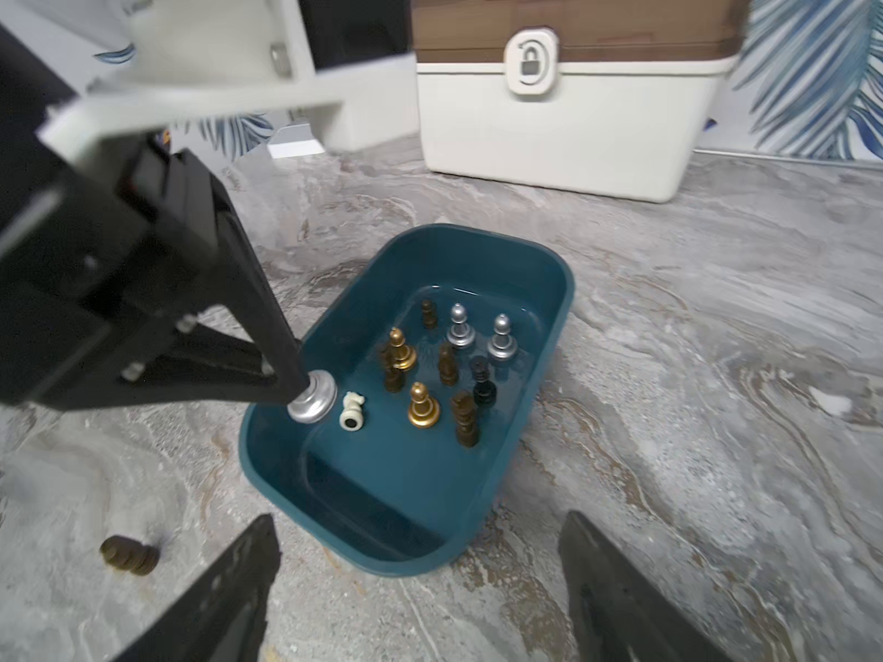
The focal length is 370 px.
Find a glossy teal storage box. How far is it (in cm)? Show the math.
Position in the image: (388, 490)
Edge pixels: (312, 534), (539, 245)
Span in the image = sqrt((539 - 312)^2 + (534 - 245)^2) = 367 px
Real span: about 24.5 cm
Depth = focal length * real span / span in the image = 370 * 24.5 / 367 = 24.7 cm
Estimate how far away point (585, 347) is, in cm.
31.0
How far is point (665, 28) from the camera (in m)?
0.311
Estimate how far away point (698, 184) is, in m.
0.422
